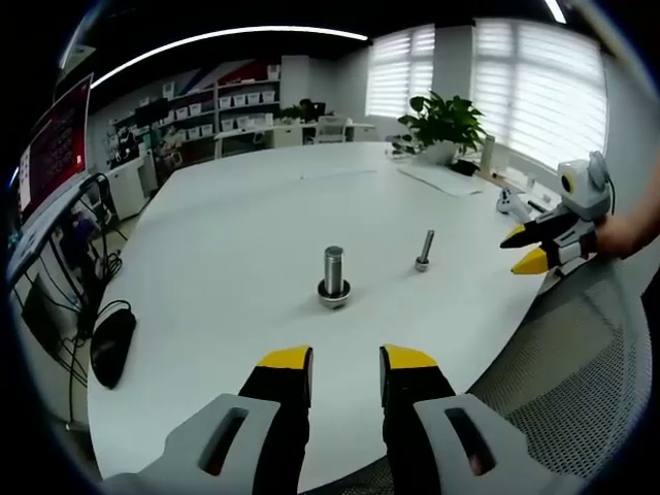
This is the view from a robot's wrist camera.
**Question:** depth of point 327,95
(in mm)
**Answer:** 4269

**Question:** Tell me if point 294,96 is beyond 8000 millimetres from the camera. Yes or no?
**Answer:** no

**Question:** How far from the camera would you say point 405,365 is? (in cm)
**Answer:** 8

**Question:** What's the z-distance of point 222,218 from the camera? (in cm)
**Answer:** 39

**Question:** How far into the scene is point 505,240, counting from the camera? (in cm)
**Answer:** 26

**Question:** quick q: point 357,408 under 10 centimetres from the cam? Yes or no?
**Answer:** no

